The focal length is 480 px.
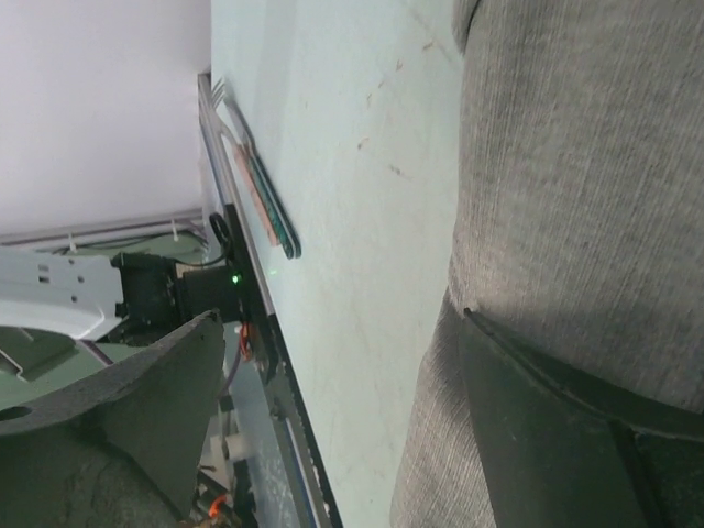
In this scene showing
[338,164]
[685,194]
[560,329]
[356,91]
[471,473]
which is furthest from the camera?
[338,164]

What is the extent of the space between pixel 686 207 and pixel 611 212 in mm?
14

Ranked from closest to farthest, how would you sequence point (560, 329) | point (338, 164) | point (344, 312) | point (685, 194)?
point (685, 194) < point (560, 329) < point (338, 164) < point (344, 312)

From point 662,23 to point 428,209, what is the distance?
0.298ft

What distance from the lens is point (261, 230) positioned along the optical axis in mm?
431

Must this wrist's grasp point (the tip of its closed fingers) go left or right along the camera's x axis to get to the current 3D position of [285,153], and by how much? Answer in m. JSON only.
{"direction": "left", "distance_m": 0.041}

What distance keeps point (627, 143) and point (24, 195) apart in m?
0.80

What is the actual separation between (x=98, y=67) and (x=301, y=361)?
0.46m

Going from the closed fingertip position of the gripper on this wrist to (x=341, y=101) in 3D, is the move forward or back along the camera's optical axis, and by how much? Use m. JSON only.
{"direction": "forward", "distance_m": 0.070}

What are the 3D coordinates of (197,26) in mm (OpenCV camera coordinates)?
(-188, -288, 570)

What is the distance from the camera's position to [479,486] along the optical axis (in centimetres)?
14.6

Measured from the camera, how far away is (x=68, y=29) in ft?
1.70

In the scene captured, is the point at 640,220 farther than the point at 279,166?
No

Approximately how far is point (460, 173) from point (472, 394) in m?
0.06

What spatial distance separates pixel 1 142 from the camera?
23.61 inches

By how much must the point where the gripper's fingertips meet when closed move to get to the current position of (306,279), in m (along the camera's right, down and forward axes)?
(-0.028, -0.006, 0.174)

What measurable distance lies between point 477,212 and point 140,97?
617 millimetres

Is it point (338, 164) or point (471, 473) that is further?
point (338, 164)

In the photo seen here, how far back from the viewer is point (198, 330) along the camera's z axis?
0.394ft

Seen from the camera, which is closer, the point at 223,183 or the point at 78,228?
the point at 223,183

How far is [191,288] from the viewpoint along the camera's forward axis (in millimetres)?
472

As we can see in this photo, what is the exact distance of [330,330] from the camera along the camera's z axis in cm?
29.4

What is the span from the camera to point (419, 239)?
17.6 cm

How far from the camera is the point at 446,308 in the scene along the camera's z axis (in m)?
0.15

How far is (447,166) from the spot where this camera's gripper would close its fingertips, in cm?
5.9

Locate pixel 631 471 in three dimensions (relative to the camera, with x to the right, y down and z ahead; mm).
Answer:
(36, 27, 61)

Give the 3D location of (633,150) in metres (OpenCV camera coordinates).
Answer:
(0.054, -0.022, 0.091)
